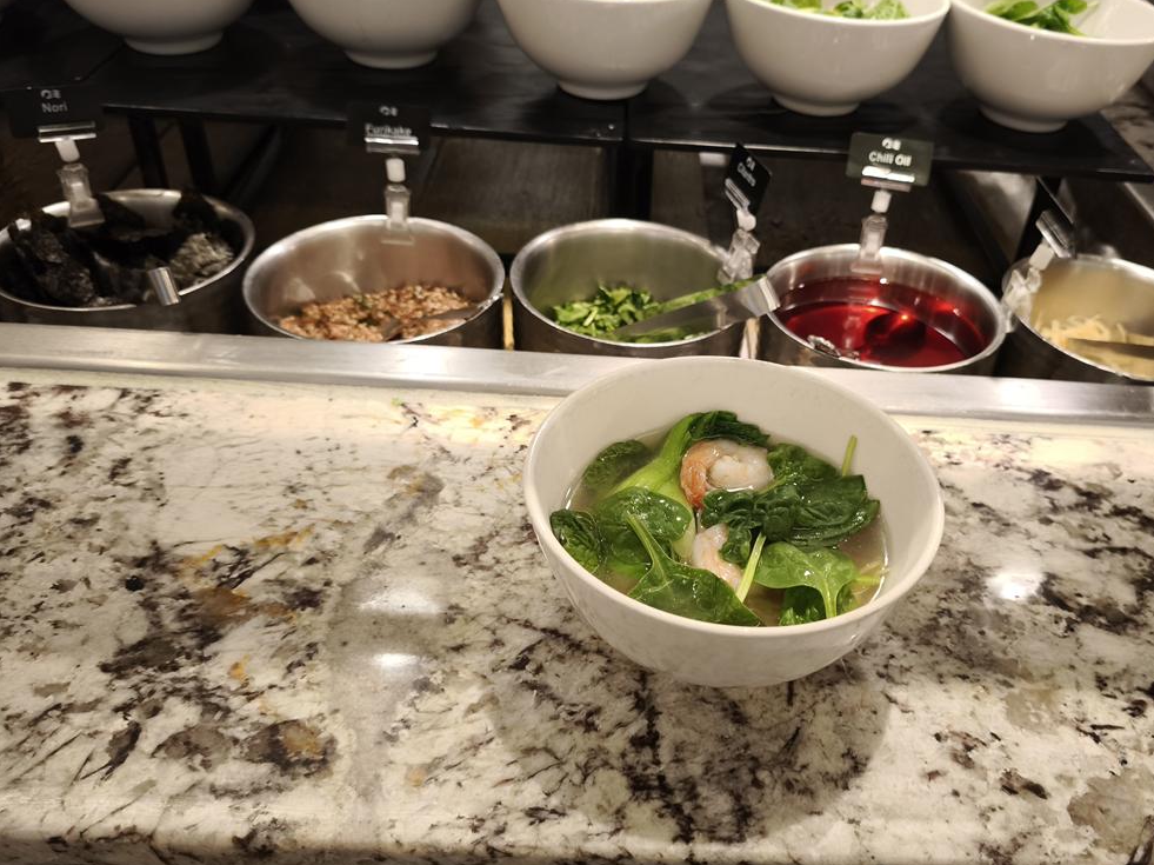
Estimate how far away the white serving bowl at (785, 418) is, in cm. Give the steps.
Edge pixels: (528, 518), (945, 518)
Actual span ~ 17.4 cm
Span in the image = 945 - 528 = 417 px
Focal length ~ 960 px
Depth = focal length * actual span / span in the image = 960 * 17.4 / 417 = 40.1 cm
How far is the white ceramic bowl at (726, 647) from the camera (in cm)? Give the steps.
Edge pixels: (528, 515), (944, 515)
Actual span ~ 17.3 cm
Span in the image = 944 - 528 = 416 px
Depth = focal length * actual span / span in the image = 960 * 17.3 / 416 = 39.9 cm
